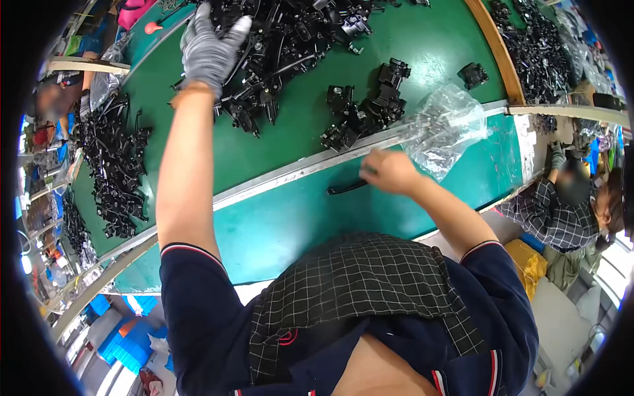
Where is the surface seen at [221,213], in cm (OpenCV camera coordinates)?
(-30.1, 6.0, 51.5)

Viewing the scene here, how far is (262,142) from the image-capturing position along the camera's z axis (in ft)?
1.52

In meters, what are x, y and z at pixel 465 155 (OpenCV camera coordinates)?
(0.375, -0.099, 0.456)

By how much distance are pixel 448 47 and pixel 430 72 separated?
12.1 centimetres

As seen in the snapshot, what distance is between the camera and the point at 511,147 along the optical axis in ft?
1.46

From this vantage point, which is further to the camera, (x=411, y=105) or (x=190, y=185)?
(x=411, y=105)

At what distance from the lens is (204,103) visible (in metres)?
0.19

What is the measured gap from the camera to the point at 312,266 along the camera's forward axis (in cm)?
23.2

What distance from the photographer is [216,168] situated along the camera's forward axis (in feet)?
1.55

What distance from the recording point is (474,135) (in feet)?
1.19

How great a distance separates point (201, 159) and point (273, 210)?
0.32 metres

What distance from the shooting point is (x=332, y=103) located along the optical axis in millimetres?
407

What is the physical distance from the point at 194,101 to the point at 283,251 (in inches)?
18.02

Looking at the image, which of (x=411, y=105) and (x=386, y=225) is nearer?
(x=411, y=105)

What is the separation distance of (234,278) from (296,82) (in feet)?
2.06

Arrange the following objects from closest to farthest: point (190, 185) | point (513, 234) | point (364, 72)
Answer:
point (190, 185)
point (364, 72)
point (513, 234)

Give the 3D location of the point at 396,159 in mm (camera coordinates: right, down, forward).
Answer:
(126, -61, 360)

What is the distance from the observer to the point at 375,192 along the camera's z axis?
491 mm

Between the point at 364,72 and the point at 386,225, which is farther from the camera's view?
the point at 386,225

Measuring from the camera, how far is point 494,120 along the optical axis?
423 mm

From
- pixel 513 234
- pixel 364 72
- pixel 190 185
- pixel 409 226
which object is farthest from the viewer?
pixel 513 234

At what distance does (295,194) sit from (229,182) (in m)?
0.18

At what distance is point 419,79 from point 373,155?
0.844 ft
